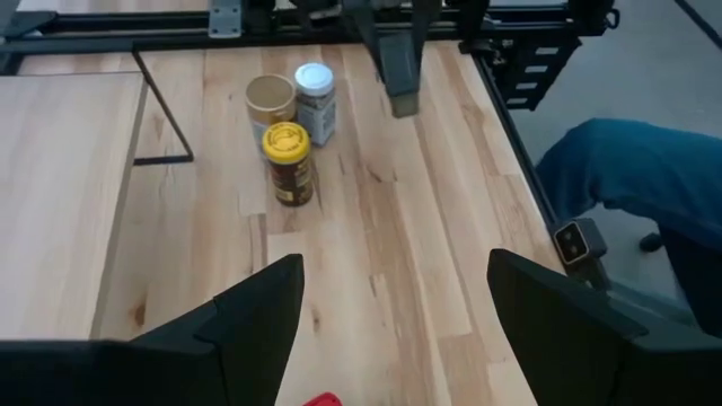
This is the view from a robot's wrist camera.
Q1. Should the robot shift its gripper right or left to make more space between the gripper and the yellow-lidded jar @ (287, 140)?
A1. right

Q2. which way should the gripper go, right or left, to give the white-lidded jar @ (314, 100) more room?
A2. right

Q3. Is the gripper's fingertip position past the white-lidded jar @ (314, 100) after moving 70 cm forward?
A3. yes

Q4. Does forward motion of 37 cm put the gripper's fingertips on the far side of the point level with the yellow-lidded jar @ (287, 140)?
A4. yes

